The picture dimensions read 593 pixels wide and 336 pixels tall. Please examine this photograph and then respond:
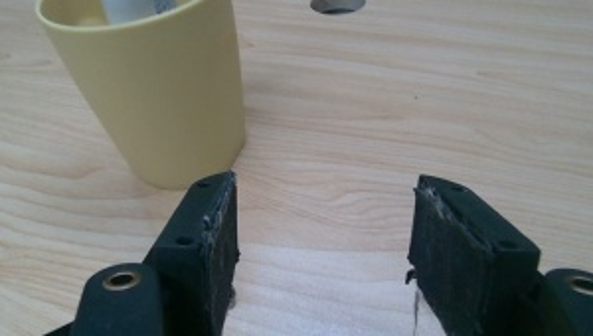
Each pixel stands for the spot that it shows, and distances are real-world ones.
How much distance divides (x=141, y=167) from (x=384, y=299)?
145mm

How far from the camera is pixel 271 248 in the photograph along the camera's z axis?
210mm

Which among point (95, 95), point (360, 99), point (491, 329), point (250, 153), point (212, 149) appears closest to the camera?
point (491, 329)

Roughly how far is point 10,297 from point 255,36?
0.856 ft

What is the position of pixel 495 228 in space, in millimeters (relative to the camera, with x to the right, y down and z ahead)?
(36, 11, 77)

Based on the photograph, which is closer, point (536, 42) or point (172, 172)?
point (172, 172)

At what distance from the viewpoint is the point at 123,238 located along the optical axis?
0.222m

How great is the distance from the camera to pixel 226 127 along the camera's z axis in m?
0.231

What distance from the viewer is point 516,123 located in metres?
0.260

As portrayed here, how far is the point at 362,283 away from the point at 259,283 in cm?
4.7

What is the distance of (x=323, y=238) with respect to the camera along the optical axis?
0.695 feet

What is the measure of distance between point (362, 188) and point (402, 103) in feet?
0.262

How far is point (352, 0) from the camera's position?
16.16 inches

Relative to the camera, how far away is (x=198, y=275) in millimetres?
72

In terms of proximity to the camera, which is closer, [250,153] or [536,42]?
[250,153]

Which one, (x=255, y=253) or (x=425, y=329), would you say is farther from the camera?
(x=255, y=253)

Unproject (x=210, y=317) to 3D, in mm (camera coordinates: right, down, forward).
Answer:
(-15, 27, 75)

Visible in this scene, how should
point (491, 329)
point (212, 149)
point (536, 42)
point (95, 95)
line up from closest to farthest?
point (491, 329) → point (95, 95) → point (212, 149) → point (536, 42)

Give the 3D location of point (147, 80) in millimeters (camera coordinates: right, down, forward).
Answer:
(-64, -38, 186)

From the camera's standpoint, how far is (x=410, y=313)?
180mm

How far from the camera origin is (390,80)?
0.998 ft

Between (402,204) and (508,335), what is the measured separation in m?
0.149

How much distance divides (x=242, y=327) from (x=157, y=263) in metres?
0.122
